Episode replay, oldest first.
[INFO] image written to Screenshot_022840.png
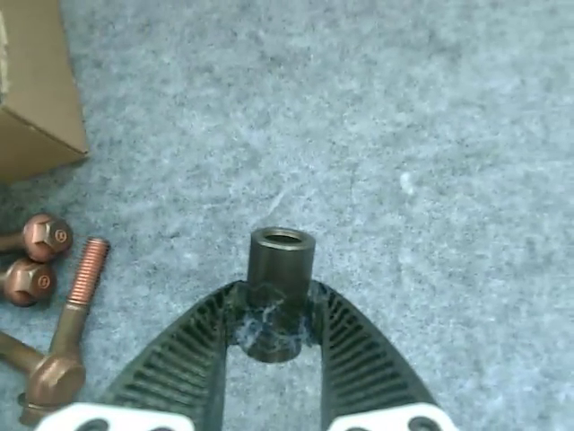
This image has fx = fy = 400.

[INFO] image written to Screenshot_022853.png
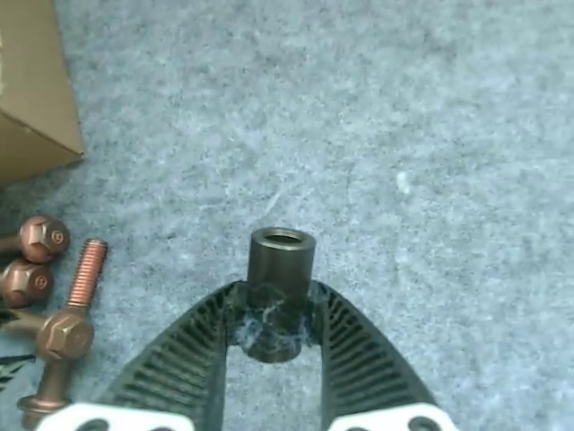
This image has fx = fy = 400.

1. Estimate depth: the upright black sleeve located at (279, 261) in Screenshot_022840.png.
Its depth is about 10.6 centimeters.
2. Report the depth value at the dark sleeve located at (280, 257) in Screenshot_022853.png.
That's 10.5 centimeters.
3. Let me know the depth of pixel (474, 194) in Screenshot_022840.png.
Approximately 16.2 centimeters.
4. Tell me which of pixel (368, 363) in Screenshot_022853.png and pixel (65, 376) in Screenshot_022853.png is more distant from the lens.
Pixel (65, 376) in Screenshot_022853.png is deeper.
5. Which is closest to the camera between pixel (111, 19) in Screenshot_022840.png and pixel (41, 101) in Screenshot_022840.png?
Going with pixel (41, 101) in Screenshot_022840.png.
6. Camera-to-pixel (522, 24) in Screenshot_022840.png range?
Pixel (522, 24) in Screenshot_022840.png sits about 17.1 centimeters away.
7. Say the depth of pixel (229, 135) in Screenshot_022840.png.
That's 17.9 centimeters.
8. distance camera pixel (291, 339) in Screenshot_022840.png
Around 11.1 centimeters.
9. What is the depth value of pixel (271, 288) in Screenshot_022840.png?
It's 10.8 centimeters away.
